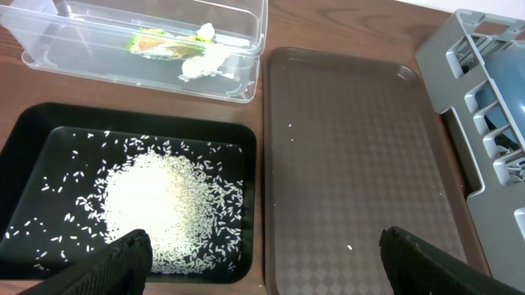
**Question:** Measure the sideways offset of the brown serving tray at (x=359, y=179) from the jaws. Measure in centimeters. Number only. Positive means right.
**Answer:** 13.8

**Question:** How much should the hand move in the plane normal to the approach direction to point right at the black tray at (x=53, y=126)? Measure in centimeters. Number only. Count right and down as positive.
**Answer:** -26.4, 4.9

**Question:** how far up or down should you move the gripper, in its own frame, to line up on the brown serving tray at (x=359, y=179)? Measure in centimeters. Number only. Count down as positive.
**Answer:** 13.9

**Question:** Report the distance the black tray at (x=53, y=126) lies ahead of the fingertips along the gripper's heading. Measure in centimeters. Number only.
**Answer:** 23.7

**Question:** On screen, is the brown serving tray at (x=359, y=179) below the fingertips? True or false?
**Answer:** false

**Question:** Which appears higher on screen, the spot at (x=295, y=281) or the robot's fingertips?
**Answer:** the robot's fingertips

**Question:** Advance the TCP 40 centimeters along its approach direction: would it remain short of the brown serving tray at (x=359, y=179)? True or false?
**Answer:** false

